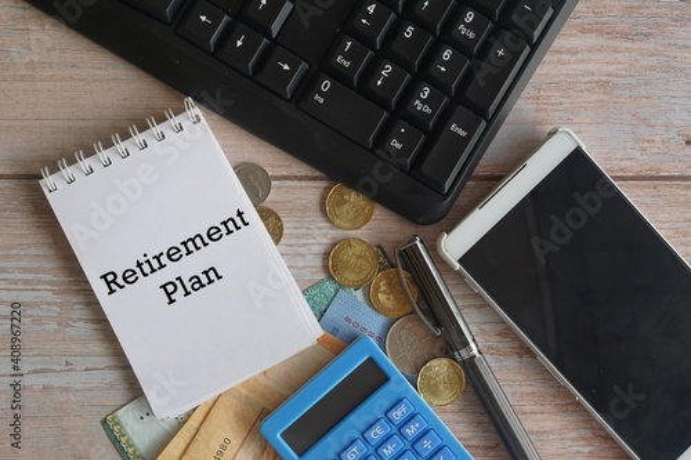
How far does the camera sit from the white notepad (cm)? Digits only.
Answer: 54.2
From the camera, how far is the pen clip (cm)? Digits only.
Answer: 55.9
Need depth of the silver pen from the camera. Answer in cm. Digits only.
Answer: 55.5
What depth does the camera see the keyboard key at [344, 109] at (cm)? Digits only.
Answer: 53.7
What's the camera depth reading for the banknote at [140, 430] (cm)? Digits only.
Answer: 54.7
Could you estimate how far the point at [266, 18] is from the camera (cm)? Digits only.
Answer: 53.2
Estimate the true distance between the blue calculator at [361, 415] and the pen clip at [411, 296]. Answer in cm. Digits only.
Answer: 5.5
